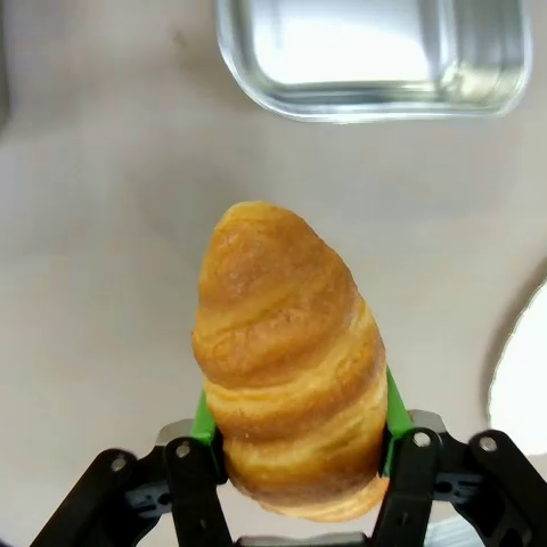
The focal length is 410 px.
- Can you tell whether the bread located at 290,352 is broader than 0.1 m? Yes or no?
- No
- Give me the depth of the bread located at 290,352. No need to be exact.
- Its depth is about 4 in.
